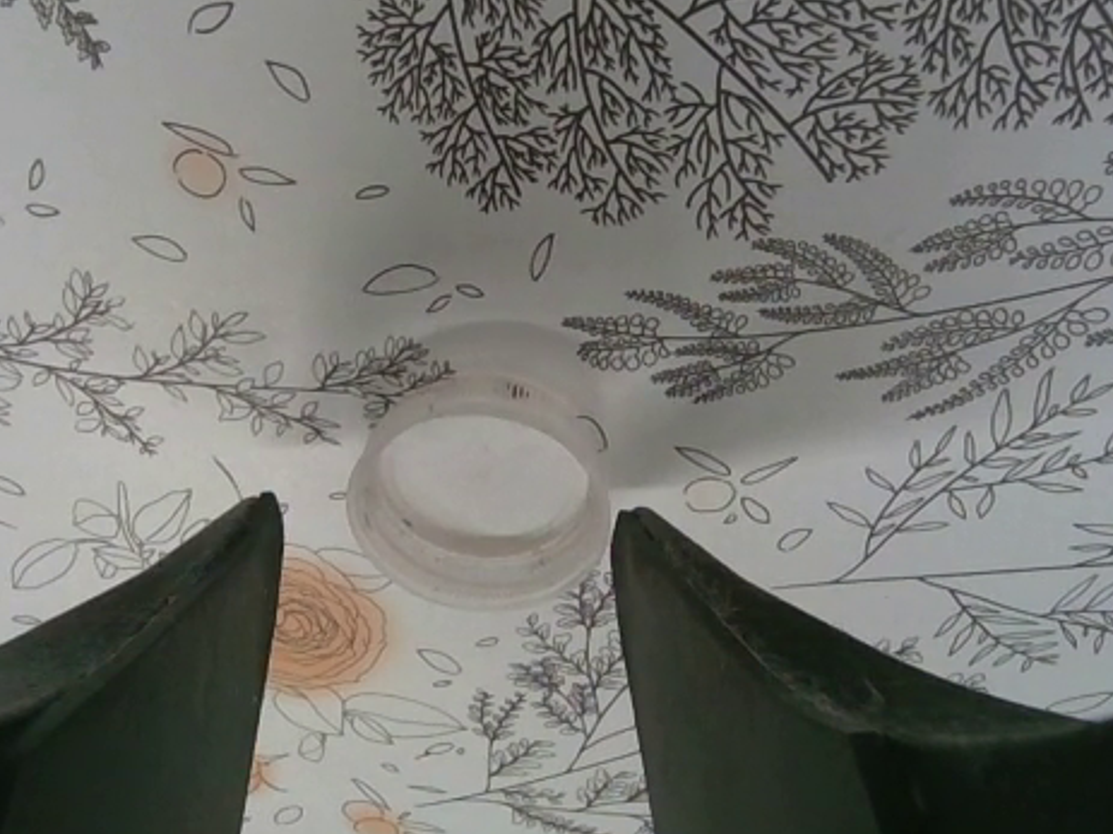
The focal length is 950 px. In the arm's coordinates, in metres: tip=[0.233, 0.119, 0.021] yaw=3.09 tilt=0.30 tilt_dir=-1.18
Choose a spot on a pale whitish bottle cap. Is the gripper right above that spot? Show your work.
Pale whitish bottle cap: pixel (477, 493)
Going straight down, the gripper lands at: (455, 474)
Error right in the image ≈ 0.003 m
Error up in the image ≈ -0.004 m
Image right, in the arm's axes = (cos(yaw), sin(yaw)) = (cos(3.09), sin(3.09)) = (-0.999, 0.052)
Image up, in the arm's axes = (-sin(yaw), cos(yaw)) = (-0.052, -0.999)
Move = error right × image right + error up × image up = 0.003 × (-0.999, 0.052) + (-0.004) × (-0.052, -0.999) = (-0.003, 0.004) m
Goal = tip + move = (0.233, 0.119) + (-0.003, 0.004) = (0.230, 0.123) m
Length of the move = √((-0.003)² + 0.004²) = 0.005 m
Lined up (within 0.02 m)? 0.005 < 0.02, so yes
